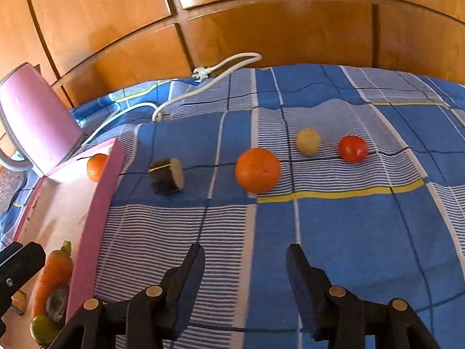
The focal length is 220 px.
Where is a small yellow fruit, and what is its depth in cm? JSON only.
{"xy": [309, 142], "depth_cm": 20.7}
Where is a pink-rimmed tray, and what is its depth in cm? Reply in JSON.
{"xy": [101, 212], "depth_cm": 19.8}
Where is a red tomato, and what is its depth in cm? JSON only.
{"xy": [353, 149], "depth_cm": 18.7}
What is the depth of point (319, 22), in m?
0.309
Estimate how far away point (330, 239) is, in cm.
15.1
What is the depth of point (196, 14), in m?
0.313
